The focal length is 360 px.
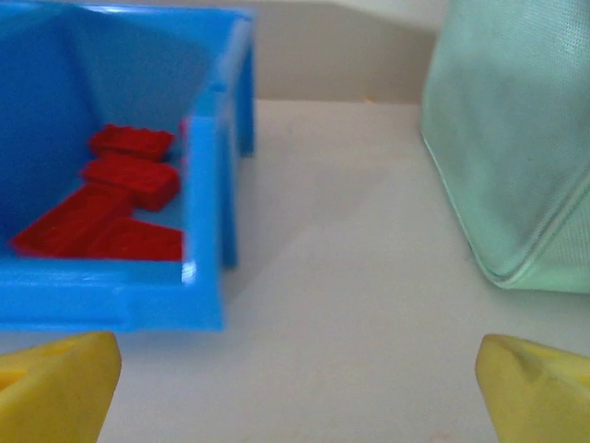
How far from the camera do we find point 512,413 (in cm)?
8.1

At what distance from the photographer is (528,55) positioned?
195 mm

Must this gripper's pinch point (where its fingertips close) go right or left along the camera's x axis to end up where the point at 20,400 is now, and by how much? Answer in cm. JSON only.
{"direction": "left", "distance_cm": 4.9}

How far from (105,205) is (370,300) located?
17.5 cm

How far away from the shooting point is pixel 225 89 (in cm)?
15.9

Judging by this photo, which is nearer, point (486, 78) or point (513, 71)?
point (513, 71)

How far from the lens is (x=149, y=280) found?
0.148 m

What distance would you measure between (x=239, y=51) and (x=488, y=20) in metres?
0.168

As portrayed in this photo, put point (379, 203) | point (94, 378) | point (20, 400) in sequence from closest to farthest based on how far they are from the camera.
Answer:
point (20, 400) < point (94, 378) < point (379, 203)

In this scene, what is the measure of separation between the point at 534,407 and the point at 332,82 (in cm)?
44.5

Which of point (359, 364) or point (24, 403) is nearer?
point (24, 403)

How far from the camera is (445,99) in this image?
0.989 ft

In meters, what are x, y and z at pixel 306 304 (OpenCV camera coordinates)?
(0.008, 0.047, 0.209)

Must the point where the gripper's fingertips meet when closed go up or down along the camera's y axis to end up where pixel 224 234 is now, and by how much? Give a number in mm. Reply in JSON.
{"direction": "up", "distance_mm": 26}

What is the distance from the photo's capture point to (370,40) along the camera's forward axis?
0.431m

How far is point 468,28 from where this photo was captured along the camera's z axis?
26.7 centimetres

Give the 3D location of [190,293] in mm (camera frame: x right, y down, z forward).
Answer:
(-42, 29, 147)

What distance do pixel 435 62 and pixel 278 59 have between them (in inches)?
7.68

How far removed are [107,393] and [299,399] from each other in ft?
0.330

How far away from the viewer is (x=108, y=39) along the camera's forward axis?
28.8cm

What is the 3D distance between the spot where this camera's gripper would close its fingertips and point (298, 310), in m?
0.113

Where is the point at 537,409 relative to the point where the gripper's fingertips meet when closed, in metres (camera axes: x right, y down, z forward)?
(0.048, 0.004, -0.022)

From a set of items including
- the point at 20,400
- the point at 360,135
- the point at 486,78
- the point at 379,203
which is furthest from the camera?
the point at 360,135

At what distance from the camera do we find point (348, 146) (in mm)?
349

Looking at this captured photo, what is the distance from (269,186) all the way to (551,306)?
0.207 meters

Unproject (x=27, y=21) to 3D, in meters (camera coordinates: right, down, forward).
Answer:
(-0.174, -0.130, 0.235)

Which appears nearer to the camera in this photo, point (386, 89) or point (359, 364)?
point (359, 364)
